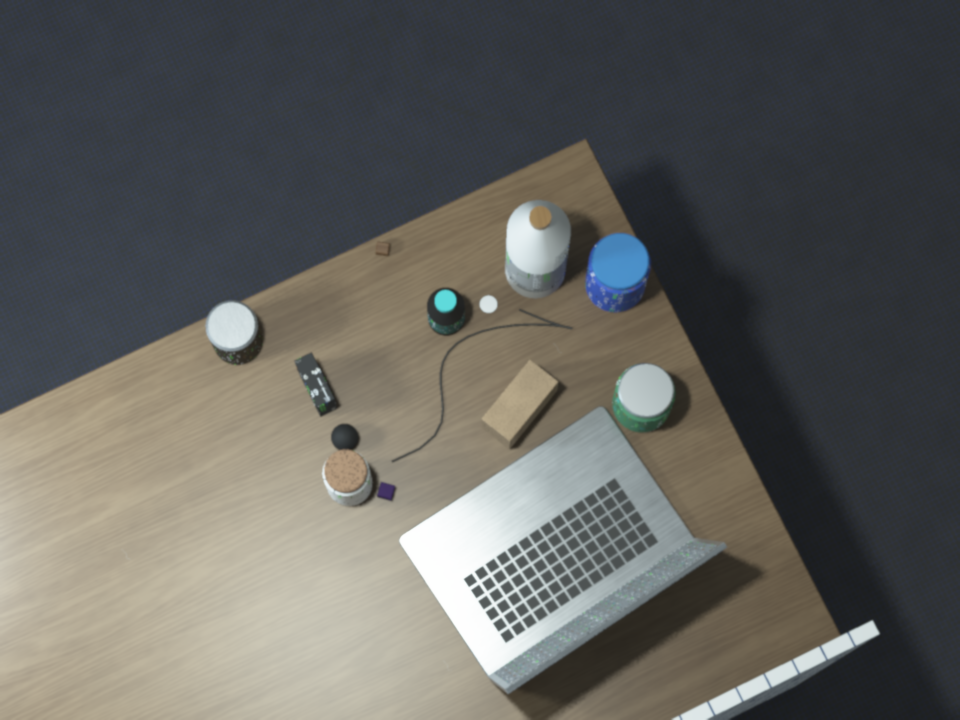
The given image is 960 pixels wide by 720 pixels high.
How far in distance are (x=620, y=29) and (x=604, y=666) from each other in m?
1.41

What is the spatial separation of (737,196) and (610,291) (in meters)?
0.98

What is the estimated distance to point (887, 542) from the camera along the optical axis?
4.55 metres

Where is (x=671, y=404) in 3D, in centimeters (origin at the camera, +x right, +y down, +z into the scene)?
(27.1, 6.3, 374.5)

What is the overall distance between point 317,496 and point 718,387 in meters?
1.03

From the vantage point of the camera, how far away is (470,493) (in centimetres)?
380.5

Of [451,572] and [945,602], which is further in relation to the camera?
[945,602]

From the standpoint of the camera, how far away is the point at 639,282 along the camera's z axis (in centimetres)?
373.3

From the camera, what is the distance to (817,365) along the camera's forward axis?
15.125 ft

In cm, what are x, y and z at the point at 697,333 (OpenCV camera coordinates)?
(38.0, -4.6, 462.1)

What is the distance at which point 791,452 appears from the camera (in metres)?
4.58

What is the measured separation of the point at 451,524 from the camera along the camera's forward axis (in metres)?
3.80

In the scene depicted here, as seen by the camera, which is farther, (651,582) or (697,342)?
(697,342)

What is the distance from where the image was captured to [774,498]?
14.976ft

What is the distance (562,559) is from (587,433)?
7.35 inches

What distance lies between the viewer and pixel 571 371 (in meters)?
3.85

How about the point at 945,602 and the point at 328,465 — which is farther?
the point at 945,602
